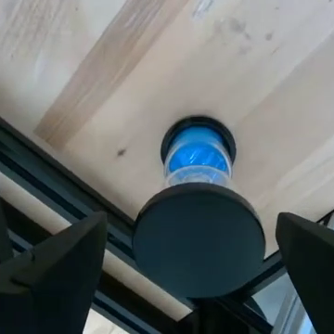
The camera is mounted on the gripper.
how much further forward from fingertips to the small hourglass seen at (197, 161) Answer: Around 5.9 cm
